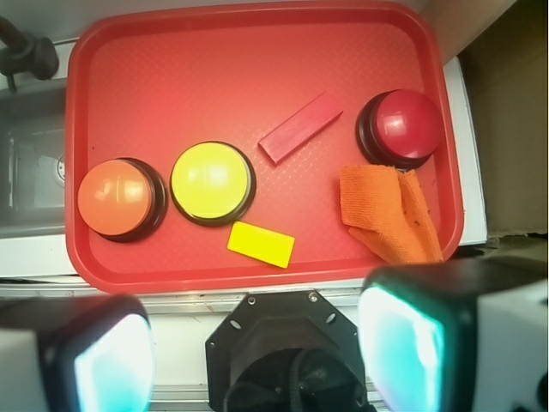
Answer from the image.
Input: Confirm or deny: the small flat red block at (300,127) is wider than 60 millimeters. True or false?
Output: False.
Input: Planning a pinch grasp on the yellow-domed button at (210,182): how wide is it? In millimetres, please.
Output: 85 millimeters wide.
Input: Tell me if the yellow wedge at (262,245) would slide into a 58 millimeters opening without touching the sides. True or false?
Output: True.
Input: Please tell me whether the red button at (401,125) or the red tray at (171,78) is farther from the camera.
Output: The red tray is further away.
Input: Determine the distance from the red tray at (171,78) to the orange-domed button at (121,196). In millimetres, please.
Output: Somewhere around 148 millimeters.
